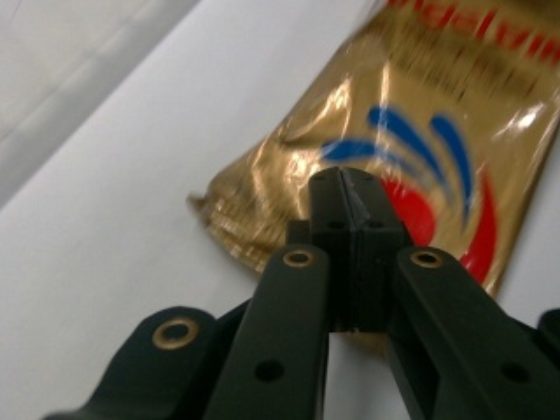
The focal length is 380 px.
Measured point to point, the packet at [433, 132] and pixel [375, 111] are 2 centimeters apart.
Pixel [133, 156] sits 15 centimeters from the camera.
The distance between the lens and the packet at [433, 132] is 13 centimeters.
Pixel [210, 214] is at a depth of 13 centimeters.
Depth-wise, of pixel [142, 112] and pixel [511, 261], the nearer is pixel [511, 261].
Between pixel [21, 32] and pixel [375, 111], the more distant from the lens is pixel [21, 32].
